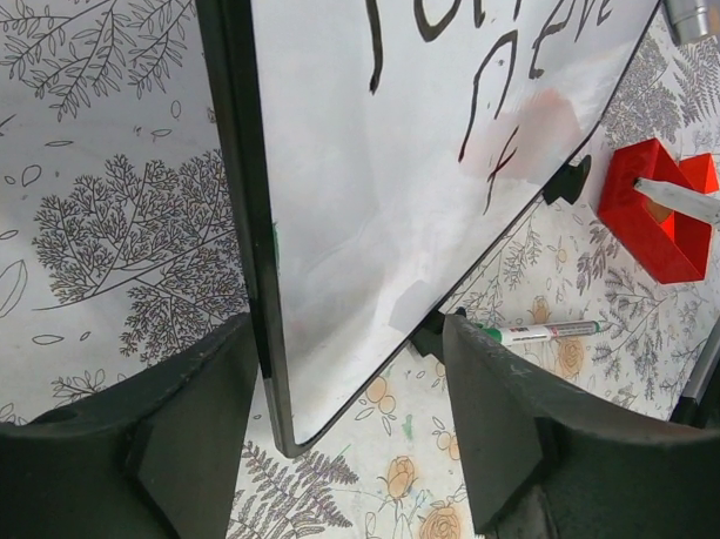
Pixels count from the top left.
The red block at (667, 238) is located three hundred seven millimetres from the end effector's fingertips.
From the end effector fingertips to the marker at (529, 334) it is one hundred eighty-one millimetres.
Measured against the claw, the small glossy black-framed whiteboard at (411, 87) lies right.
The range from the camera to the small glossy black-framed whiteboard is one hundred six millimetres.
